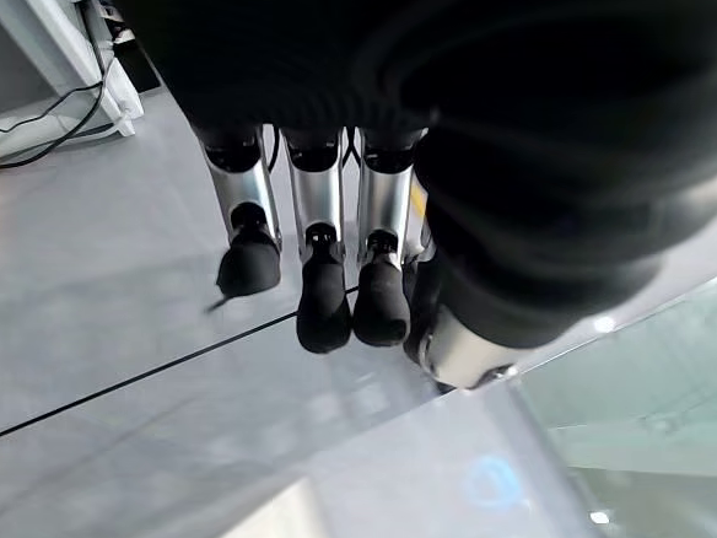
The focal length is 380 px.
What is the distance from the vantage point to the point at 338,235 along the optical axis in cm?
15.0

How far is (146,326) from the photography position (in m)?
0.522

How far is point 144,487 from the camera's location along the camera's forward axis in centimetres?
43.4

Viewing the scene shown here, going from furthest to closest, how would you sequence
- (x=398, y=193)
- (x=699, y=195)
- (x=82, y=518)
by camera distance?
(x=82, y=518), (x=398, y=193), (x=699, y=195)

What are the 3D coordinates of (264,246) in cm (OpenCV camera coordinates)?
(-3.0, -0.7, 12.1)

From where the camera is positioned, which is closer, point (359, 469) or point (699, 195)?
point (699, 195)

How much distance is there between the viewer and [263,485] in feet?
1.454

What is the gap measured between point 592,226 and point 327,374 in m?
0.487

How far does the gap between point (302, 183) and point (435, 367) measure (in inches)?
3.02

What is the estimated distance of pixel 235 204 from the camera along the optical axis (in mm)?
121

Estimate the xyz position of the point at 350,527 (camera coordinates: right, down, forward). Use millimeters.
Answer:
(-10, 304, 430)

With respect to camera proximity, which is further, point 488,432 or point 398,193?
point 488,432

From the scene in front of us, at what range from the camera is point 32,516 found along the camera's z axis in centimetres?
40.9

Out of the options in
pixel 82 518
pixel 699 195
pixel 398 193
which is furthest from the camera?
pixel 82 518

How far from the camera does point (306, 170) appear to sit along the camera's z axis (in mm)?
131

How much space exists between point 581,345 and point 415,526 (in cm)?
33.9

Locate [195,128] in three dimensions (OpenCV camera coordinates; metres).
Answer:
(-0.045, -0.038, 0.109)

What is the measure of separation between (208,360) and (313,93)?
0.507 metres

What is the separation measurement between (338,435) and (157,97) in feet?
2.161

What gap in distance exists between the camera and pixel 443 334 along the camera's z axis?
0.108 meters

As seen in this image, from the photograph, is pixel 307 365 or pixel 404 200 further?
pixel 307 365

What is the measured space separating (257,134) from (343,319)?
0.062 metres

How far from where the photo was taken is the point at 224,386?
0.494 meters
